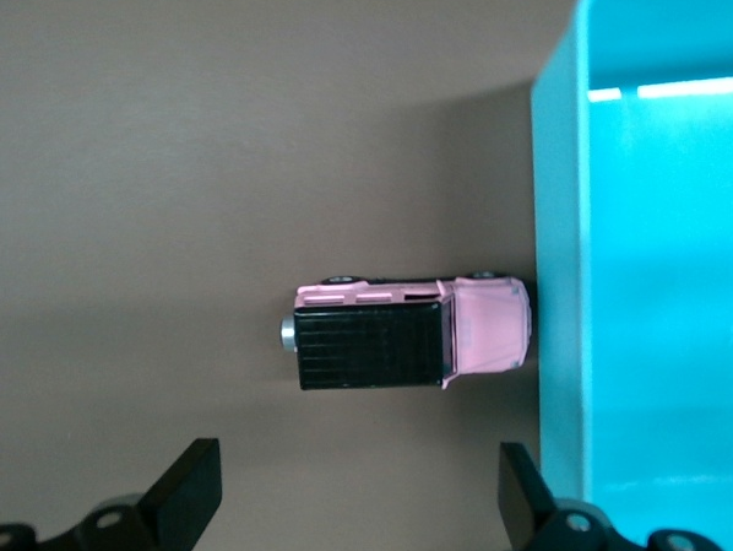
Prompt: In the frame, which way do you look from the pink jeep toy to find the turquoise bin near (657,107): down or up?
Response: Up

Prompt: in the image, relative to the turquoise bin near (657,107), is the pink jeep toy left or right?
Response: Left

